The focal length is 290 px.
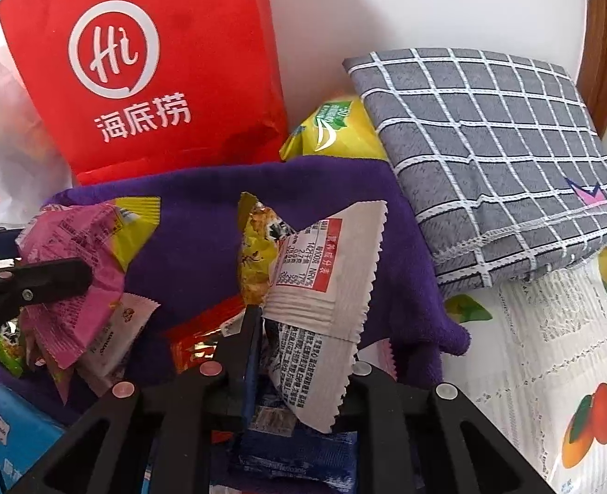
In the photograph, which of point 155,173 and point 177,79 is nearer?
point 177,79

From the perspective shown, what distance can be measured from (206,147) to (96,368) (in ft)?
0.60

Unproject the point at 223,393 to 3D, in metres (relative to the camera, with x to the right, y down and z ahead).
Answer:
(-0.022, 0.042, 0.071)

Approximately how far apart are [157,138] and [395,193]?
0.19 meters

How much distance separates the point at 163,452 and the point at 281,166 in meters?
0.20

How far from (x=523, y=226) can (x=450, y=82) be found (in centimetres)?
15.2

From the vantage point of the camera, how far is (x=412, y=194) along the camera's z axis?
178 millimetres

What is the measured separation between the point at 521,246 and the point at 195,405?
0.655ft

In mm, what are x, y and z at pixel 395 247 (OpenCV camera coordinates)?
(55, 1, 165)

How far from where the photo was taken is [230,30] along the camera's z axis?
145 millimetres

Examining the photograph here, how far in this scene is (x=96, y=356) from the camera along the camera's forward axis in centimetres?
12.5

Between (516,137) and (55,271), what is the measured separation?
0.36m

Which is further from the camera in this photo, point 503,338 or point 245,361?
point 503,338

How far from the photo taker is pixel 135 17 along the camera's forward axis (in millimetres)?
121

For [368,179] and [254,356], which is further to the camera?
[368,179]

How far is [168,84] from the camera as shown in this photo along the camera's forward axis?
169 mm

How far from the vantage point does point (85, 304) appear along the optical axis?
0.11 meters

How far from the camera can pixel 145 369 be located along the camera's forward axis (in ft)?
0.48

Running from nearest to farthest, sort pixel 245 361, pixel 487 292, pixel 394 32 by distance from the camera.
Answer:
1. pixel 245 361
2. pixel 487 292
3. pixel 394 32

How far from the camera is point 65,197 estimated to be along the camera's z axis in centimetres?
22.3

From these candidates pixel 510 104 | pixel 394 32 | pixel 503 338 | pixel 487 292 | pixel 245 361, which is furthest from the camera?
pixel 394 32

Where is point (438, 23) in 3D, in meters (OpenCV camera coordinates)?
(0.155, -0.242, 0.216)

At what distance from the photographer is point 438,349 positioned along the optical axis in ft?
0.39
